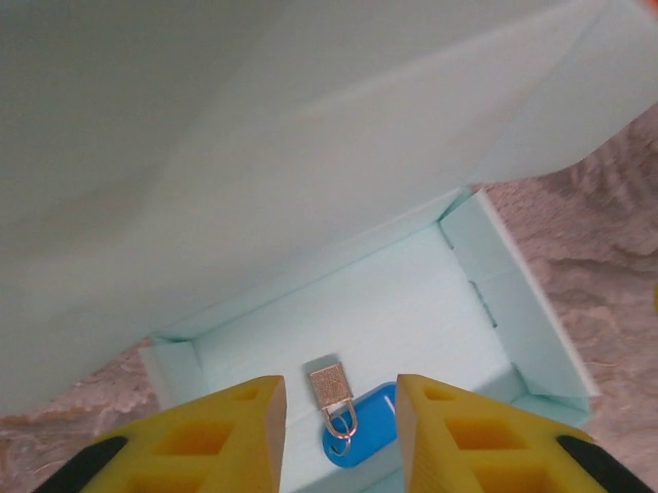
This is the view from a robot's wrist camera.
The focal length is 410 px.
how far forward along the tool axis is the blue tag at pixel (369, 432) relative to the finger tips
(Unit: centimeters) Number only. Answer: 6.2
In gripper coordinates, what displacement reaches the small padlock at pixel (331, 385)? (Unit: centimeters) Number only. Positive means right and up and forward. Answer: [-0.3, -7.1, 7.6]
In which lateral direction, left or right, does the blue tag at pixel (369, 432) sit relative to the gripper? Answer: right
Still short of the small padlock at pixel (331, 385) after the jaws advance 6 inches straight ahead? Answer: No
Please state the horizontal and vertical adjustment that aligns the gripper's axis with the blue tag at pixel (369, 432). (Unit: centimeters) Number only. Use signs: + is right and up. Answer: [1.4, -8.7]
